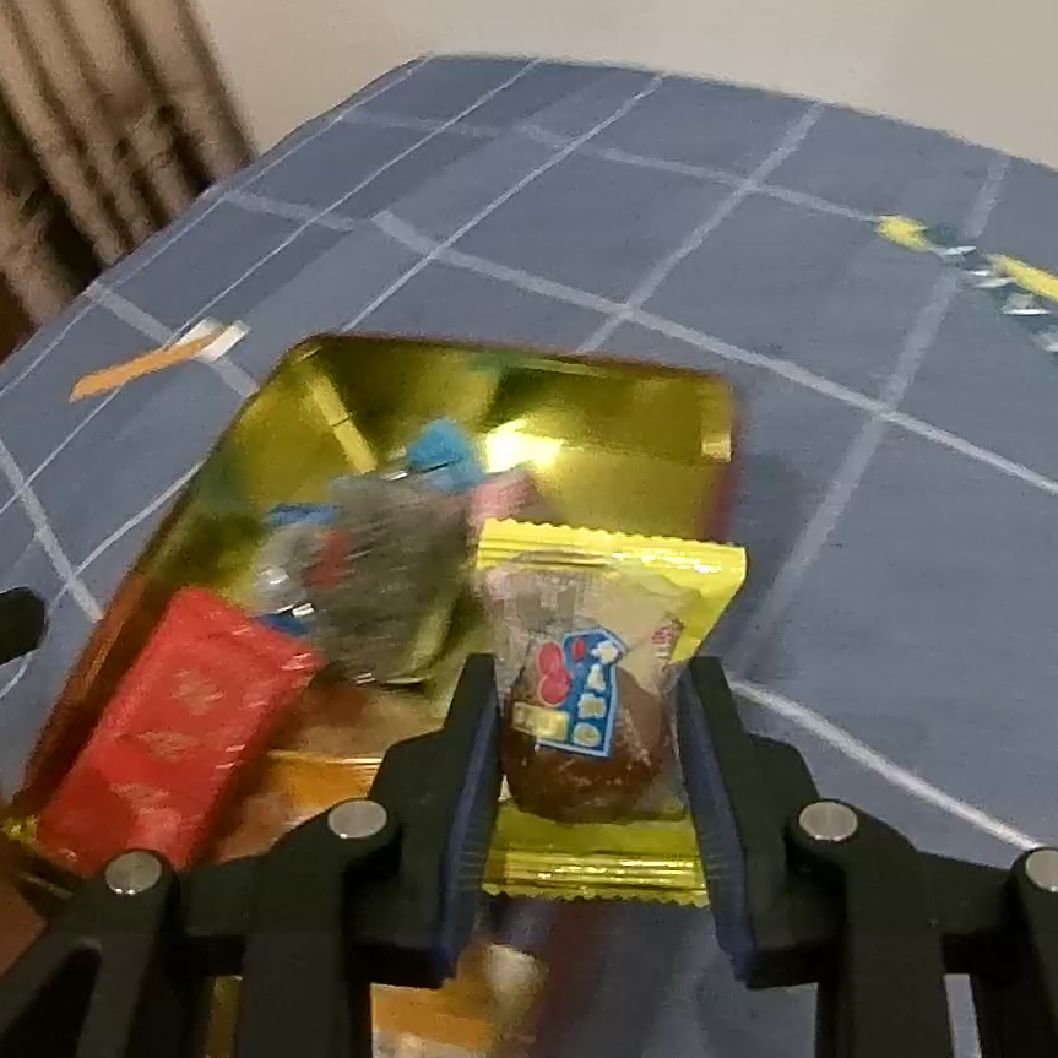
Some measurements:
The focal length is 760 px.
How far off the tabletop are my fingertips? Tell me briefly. To bring its tips level with the tabletop, the hand must descend 9.1 cm.
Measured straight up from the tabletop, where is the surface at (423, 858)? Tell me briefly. The surface at (423, 858) is 13.6 cm above the tabletop.
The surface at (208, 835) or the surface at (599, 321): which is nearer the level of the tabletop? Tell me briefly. Of the surface at (208, 835) and the surface at (599, 321), the surface at (599, 321) is lower.
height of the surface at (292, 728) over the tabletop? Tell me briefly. Relative to the tabletop, the height of the surface at (292, 728) is 2.0 cm.
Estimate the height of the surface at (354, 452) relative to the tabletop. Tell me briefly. Measured up from the tabletop, the surface at (354, 452) is at 0.0 cm.
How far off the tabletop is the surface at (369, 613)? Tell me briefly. The surface at (369, 613) is 3.2 cm above the tabletop.
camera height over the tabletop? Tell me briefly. The camera is 21.4 cm above the tabletop.
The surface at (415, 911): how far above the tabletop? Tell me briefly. The surface at (415, 911) is 13.8 cm above the tabletop.
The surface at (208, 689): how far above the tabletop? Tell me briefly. Measured up from the tabletop, the surface at (208, 689) is at 3.5 cm.
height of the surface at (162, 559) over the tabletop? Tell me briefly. The surface at (162, 559) is 4.3 cm above the tabletop.
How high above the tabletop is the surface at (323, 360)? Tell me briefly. Relative to the tabletop, the height of the surface at (323, 360) is 3.9 cm.
